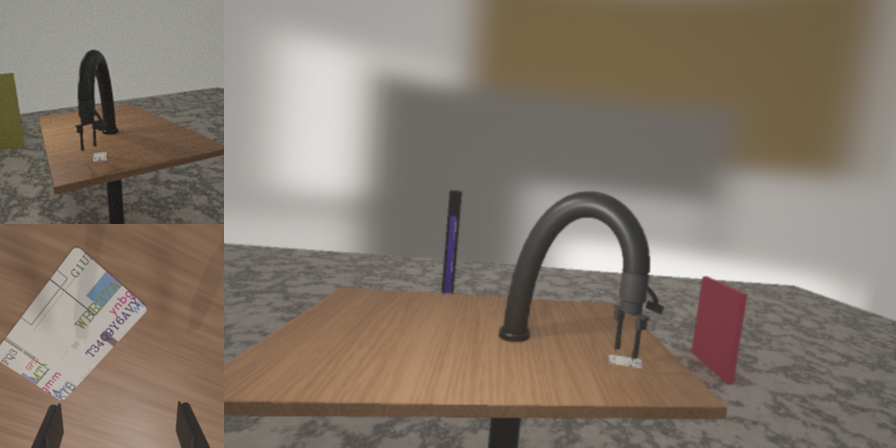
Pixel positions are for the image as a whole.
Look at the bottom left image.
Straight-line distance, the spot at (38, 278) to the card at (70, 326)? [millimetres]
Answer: 32 mm
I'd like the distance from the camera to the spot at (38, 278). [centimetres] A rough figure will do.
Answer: 14 cm
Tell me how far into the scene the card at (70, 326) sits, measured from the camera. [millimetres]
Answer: 145 mm
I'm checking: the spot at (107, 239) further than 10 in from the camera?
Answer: no
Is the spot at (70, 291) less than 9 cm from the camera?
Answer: no
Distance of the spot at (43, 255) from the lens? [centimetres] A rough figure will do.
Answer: 13 cm
